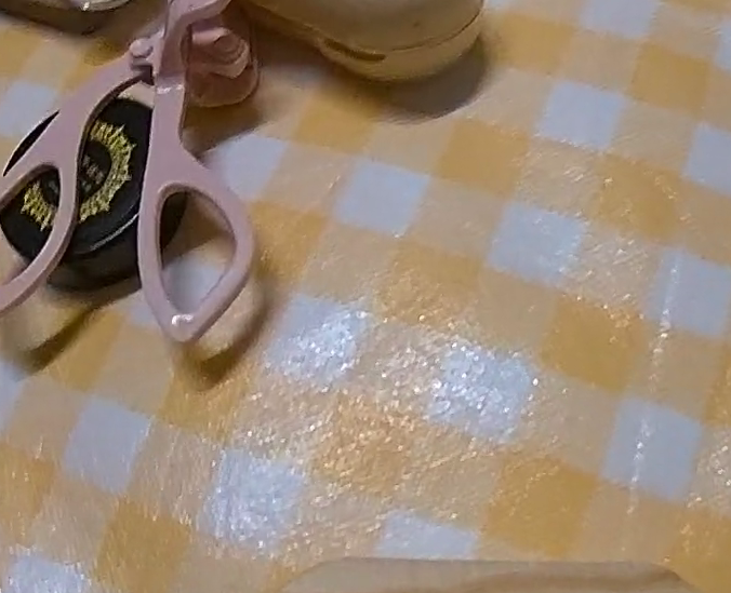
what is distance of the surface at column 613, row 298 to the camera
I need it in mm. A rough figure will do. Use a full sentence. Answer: The camera depth at the surface at column 613, row 298 is 176 millimetres.
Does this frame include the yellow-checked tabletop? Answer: yes
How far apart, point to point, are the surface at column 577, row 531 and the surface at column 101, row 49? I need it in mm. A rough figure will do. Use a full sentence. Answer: The straight-line distance between the surface at column 577, row 531 and the surface at column 101, row 49 is 188 millimetres.
